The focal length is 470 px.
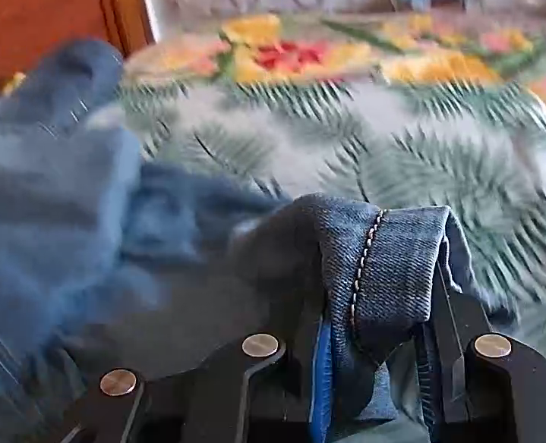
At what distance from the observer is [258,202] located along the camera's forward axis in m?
0.36

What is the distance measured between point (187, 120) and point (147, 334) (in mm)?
305

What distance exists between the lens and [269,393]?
0.08 m

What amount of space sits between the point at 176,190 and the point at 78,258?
0.10 m

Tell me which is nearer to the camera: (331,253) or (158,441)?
(158,441)

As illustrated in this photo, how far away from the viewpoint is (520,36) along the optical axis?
114.2cm

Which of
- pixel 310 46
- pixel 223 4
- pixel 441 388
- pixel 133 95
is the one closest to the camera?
pixel 441 388

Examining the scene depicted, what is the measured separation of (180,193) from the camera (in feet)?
1.24

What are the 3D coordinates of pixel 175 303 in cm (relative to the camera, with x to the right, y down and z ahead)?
(-6.6, 5.4, 30.8)

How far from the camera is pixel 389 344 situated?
97 mm

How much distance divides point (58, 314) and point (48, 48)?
42.08 inches

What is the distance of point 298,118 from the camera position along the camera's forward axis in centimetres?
49.7

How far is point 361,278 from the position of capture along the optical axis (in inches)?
3.92

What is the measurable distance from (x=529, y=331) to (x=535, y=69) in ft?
3.23

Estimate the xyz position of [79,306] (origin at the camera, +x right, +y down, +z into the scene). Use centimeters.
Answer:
(-14.0, 6.4, 31.9)

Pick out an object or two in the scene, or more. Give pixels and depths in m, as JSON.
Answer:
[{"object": "pants", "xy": [379, 266], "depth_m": 0.100}]

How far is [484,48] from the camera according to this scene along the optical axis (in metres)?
1.11

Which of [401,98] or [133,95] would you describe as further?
[133,95]
